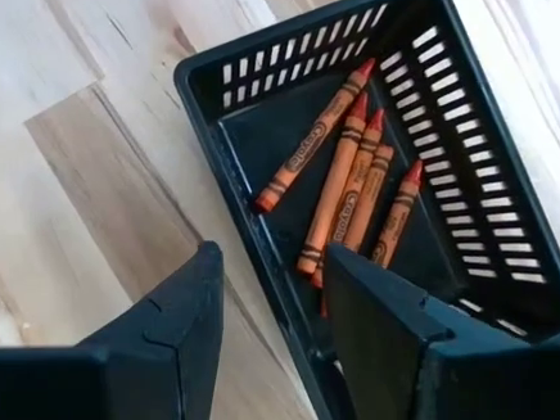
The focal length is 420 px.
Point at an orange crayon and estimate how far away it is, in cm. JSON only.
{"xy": [356, 120], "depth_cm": 20.1}
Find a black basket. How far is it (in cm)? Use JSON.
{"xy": [479, 254], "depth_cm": 19.4}
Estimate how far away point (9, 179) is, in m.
0.193
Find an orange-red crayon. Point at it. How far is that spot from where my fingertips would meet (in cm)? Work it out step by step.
Where the fingertips would meet: at (280, 259), depth ≈ 10.9 cm
Orange-red crayon: at (293, 165), depth ≈ 19.7 cm
Ahead = object depth − fingertip depth = 19.7 − 10.9 = 8.8 cm
Right of the fingertips ≈ 1.4 cm
Down from the fingertips ≈ -3.0 cm
Distance = √(ahead² + right² + down²) = √(8.8² + 1.4² + (-3.0)²) = 9.4 cm
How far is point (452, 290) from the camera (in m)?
0.208
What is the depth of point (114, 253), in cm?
19.6
